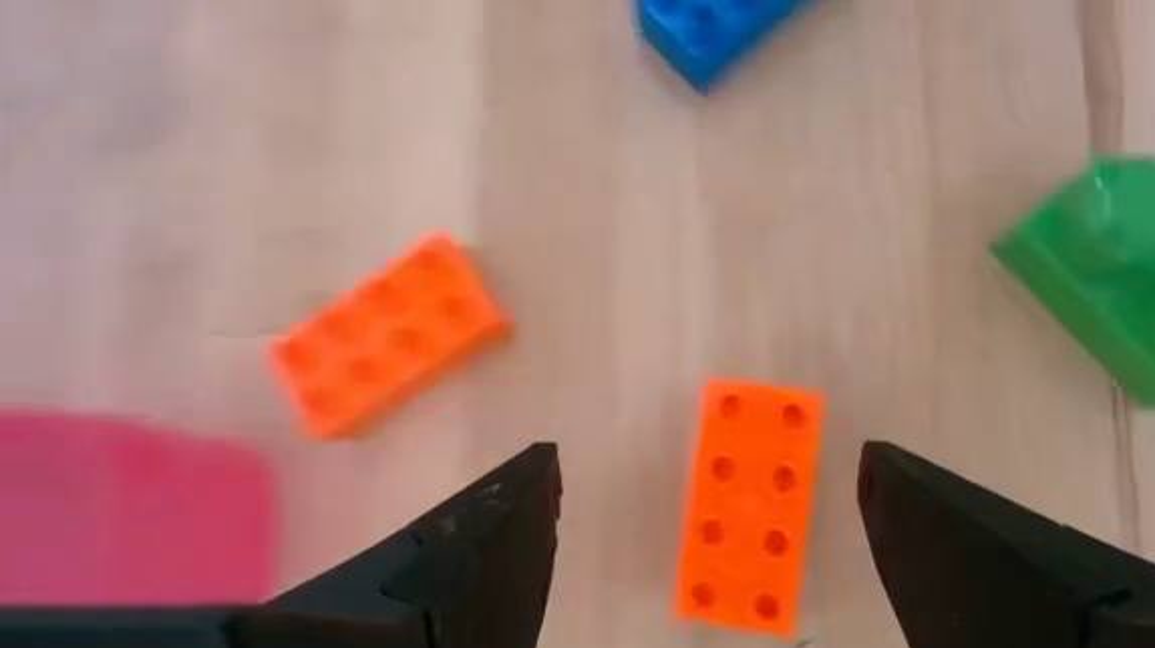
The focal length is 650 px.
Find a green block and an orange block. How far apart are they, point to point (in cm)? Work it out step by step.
Green block: at (1137, 284), depth: about 16.0 cm
Orange block: at (749, 506), depth: about 16.8 cm
Offset across the image: about 11.1 cm
Depth offset = 16.8 - 16.0 = 0.8 cm
Total distance = sqrt(offset across the image^2 + depth offset^2) = sqrt(11.1^2 + 0.8^2) = 11.1 cm
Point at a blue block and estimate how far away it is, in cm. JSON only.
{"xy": [705, 31], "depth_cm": 18.7}
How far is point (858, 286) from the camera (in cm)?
19.1
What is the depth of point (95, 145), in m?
0.225
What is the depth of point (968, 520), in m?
0.075
